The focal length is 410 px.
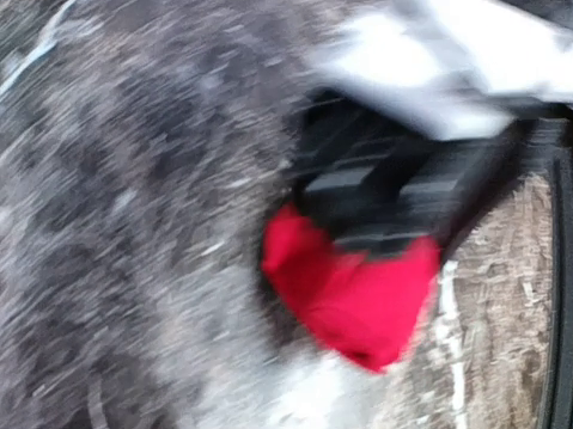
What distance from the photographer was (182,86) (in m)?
0.181

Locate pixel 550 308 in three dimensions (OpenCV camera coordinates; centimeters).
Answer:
(17.6, 6.0, 22.9)

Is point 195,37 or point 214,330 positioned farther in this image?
point 195,37

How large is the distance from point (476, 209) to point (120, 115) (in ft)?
0.480

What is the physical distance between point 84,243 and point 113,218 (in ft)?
0.049

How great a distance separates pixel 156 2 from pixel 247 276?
0.492 ft

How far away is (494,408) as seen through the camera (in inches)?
7.39

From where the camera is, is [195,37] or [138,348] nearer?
[138,348]

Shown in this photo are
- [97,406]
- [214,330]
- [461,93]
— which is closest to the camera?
[461,93]

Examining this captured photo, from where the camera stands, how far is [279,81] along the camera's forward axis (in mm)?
202

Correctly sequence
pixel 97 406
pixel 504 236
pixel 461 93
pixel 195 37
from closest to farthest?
pixel 461 93, pixel 97 406, pixel 195 37, pixel 504 236

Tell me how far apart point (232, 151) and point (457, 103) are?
0.403 feet

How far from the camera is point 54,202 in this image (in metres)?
0.143

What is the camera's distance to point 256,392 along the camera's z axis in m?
0.149

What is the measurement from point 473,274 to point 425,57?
16.6 centimetres

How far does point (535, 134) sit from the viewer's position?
0.102m

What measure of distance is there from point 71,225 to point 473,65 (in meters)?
0.143

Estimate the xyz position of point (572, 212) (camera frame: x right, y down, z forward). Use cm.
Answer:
(22.8, -0.5, 27.4)

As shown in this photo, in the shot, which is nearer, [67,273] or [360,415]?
[67,273]

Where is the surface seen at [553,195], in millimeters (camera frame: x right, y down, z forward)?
(203, -17, 268)

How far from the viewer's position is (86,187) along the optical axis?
150 mm

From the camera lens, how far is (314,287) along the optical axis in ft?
0.475

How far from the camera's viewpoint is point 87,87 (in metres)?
0.163
